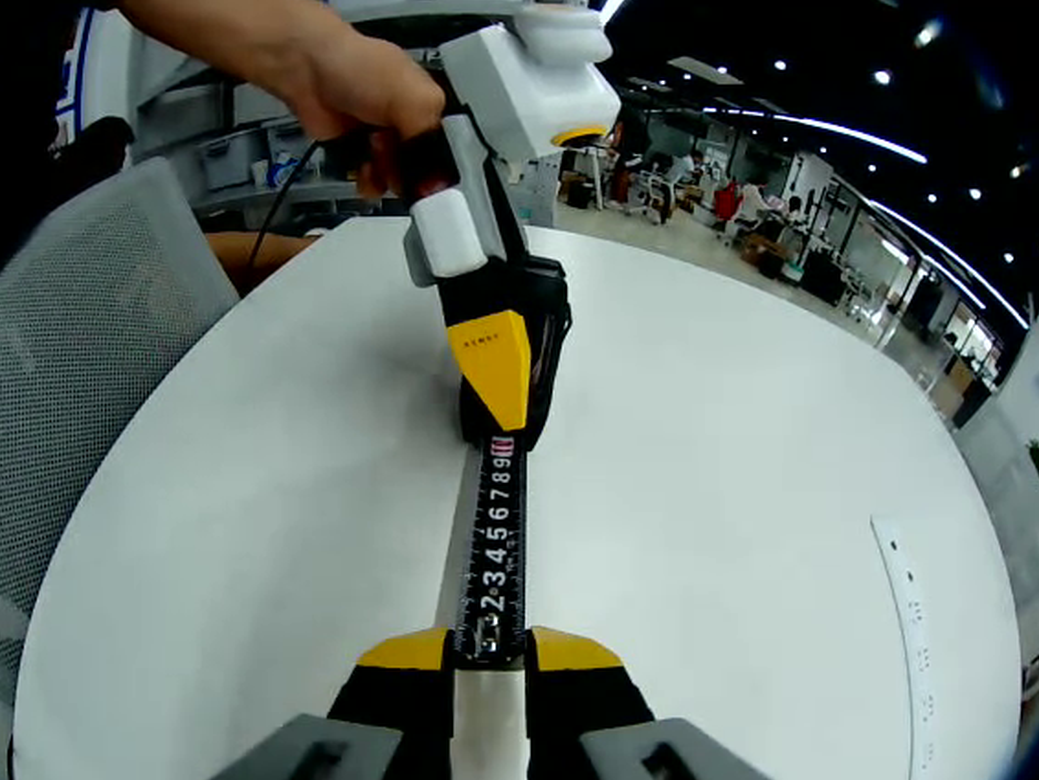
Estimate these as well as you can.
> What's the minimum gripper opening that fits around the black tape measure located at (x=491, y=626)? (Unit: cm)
about 2.1 centimeters
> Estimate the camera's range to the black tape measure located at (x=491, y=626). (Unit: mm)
about 120 millimeters
